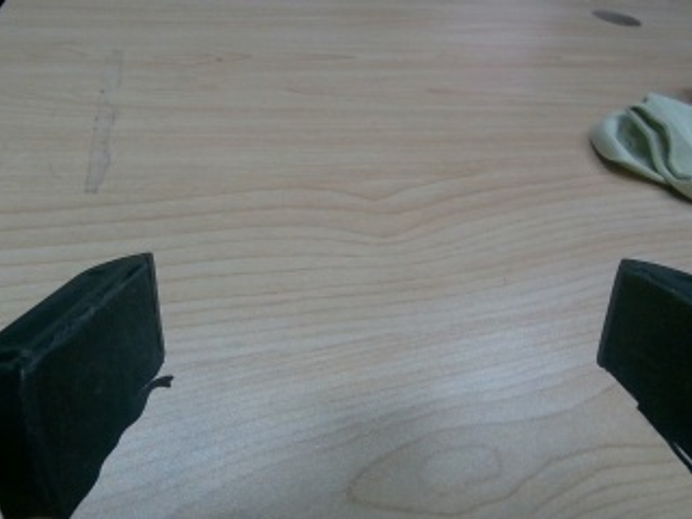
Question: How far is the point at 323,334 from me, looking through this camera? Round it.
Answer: About 16cm.

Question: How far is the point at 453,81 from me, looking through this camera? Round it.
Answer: About 33cm.

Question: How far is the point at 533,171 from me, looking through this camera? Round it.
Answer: About 25cm.

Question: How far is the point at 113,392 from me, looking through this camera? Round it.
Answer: About 7cm.

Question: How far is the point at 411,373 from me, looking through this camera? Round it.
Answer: About 15cm.

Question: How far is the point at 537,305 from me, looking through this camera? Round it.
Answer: About 18cm.

